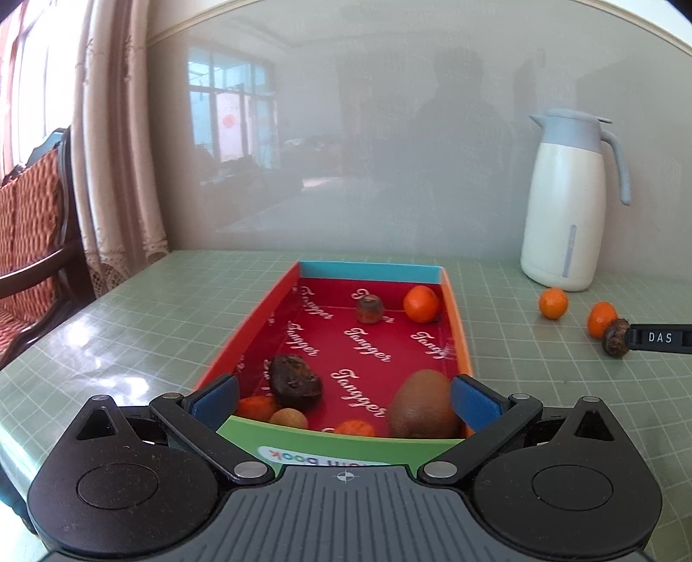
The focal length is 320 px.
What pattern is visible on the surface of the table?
A grid of pale lines

Let me know the depth of the spot @ column 422, row 404.
Approximately 7.2 inches.

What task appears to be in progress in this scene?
Fruit and other small produce appear to be being sorted or moved between the table and an open box.

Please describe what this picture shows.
A black gripper faces an open, colourful box with a red interior holding orange and brown produce, on a green table with a white and grey jug and more produce to the right.

